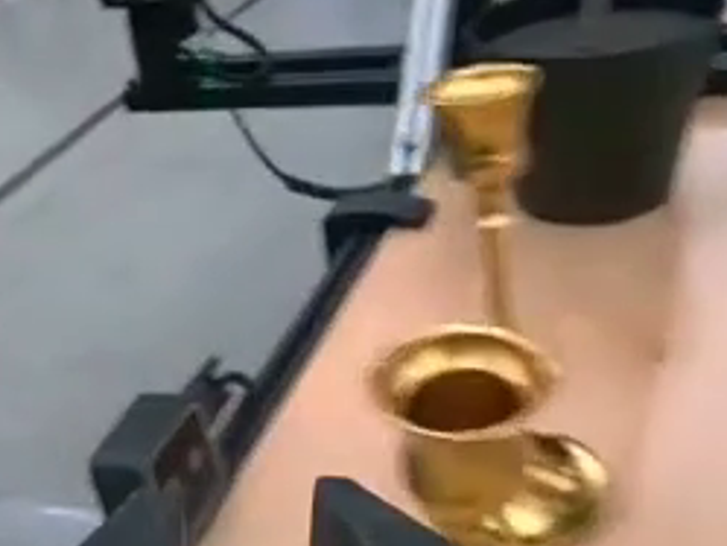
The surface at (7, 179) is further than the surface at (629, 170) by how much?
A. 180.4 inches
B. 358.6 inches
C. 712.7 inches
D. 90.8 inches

D. 90.8 inches

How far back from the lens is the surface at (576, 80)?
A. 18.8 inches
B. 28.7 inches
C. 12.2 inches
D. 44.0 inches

A. 18.8 inches

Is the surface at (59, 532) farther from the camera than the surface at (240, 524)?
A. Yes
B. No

A. Yes

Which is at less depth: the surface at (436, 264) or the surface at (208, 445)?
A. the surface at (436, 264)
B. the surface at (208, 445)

B. the surface at (208, 445)

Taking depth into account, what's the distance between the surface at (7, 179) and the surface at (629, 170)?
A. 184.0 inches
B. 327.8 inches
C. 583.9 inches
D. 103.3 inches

D. 103.3 inches

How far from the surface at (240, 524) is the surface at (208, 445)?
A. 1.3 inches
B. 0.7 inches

A. 1.3 inches

